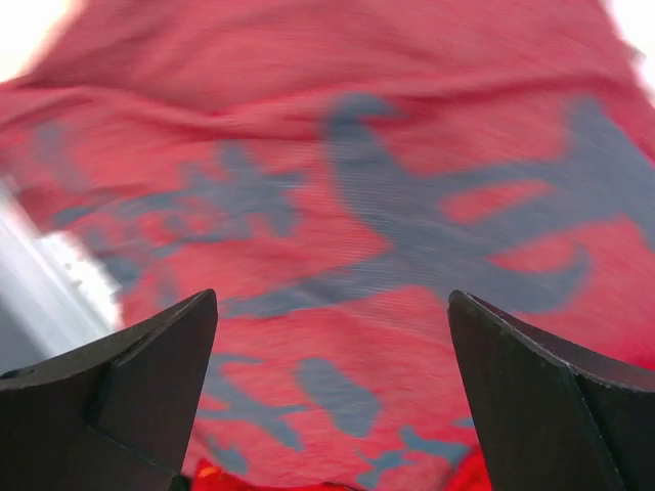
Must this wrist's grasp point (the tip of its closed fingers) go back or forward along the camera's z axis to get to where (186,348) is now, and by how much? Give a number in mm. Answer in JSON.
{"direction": "back", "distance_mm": 31}

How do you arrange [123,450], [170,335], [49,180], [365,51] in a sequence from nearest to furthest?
[123,450] → [170,335] → [365,51] → [49,180]

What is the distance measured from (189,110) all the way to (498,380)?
0.246 metres

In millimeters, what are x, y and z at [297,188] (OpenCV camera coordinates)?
(-26, -43, 273)

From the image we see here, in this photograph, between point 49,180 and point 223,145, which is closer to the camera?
point 223,145

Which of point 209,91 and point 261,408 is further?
point 261,408

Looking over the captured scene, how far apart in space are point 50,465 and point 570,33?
29.4 centimetres

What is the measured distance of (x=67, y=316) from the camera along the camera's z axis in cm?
43.3

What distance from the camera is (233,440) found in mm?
332

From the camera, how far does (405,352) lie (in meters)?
0.281

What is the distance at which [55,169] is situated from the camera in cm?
29.9

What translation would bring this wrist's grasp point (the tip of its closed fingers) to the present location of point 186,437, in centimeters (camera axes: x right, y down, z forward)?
(-4.3, 3.8, -3.0)

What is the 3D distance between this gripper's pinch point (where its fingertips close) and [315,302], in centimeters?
14.0

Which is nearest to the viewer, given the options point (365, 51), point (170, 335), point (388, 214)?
point (170, 335)

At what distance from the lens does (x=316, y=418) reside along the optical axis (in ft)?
1.012

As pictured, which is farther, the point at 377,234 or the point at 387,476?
the point at 387,476

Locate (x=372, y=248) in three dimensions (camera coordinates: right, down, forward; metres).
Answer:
(0.025, -0.003, 0.273)

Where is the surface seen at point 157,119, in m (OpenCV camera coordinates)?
(-0.121, -0.090, 0.270)

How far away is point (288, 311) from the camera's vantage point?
29.3 centimetres

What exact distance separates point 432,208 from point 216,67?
0.165 metres

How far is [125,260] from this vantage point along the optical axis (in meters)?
0.309

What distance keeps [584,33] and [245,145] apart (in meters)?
0.215

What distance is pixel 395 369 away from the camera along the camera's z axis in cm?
28.6

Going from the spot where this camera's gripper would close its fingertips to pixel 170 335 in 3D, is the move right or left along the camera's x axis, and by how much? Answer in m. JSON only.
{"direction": "left", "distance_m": 0.043}

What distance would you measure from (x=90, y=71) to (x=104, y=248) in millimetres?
127

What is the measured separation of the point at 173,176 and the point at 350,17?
0.159m

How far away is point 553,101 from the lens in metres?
0.240
